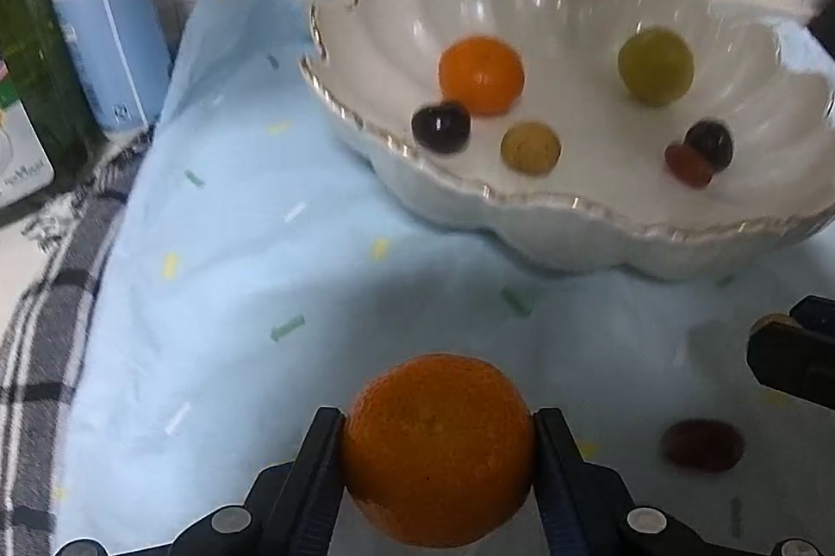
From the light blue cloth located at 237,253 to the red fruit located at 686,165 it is 22.3 cm.
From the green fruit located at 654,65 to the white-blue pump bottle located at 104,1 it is 31.1 cm.
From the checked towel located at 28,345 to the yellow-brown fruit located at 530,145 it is 24.7 cm.
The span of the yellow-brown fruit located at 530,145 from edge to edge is 2.7 cm.
